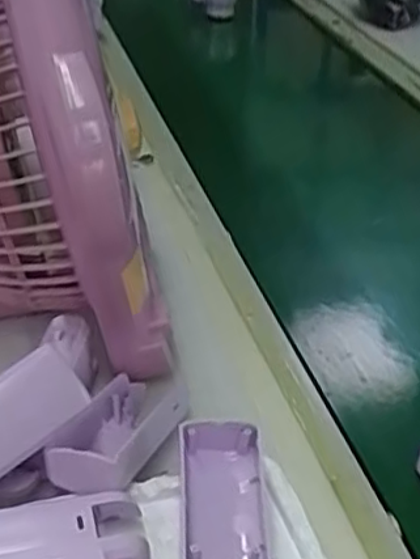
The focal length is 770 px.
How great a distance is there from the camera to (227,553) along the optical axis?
14.77 inches

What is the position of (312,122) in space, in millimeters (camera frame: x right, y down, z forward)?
(199, -304, 1613)

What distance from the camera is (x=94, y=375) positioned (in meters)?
0.509

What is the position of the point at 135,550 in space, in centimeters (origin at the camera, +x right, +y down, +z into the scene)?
(-3.6, 13.1, 36.0)

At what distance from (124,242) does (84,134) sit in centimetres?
6.1

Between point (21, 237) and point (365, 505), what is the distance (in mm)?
247

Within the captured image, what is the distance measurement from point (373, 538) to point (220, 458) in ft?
0.322

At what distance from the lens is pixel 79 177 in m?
0.419

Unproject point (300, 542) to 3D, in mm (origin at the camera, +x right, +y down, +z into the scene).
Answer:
(46, 134, 384)

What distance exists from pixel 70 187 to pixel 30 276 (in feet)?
0.224

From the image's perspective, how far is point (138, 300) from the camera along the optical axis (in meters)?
0.465

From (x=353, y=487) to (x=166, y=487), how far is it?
116 millimetres

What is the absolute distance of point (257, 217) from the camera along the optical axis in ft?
6.279

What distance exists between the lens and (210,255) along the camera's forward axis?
0.642 metres

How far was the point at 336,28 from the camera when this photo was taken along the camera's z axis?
1.154 metres

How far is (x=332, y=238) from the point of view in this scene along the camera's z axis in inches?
75.09

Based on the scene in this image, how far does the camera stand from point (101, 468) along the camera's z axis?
1.271ft

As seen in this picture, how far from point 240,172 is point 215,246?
1.132m
